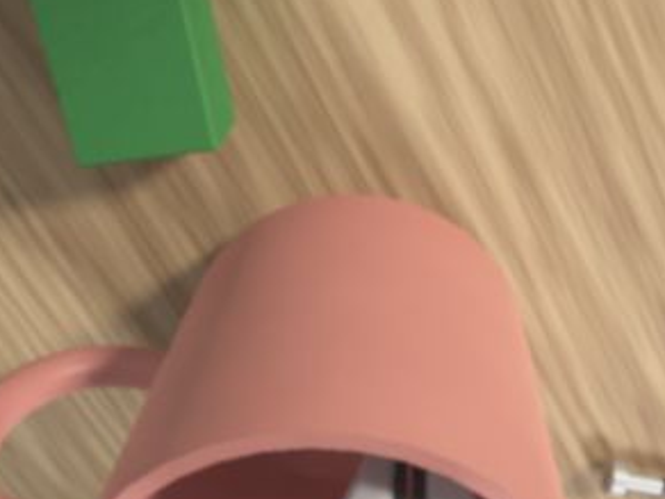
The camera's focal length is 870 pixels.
Prompt: Along the viewing direction, how far away is the surface at [638, 477]? In inches, please. Just the number.
Response: 9.2

Prompt: Depth ordering question: the mug at pixel [274, 372] in front of the surface at [513, 240] relative to the camera? Reply YES or NO.
Response: YES

Prompt: What depth would a depth sensor at the camera report for the surface at [502, 222]? In inches, please. Just the number.
Response: 8.3

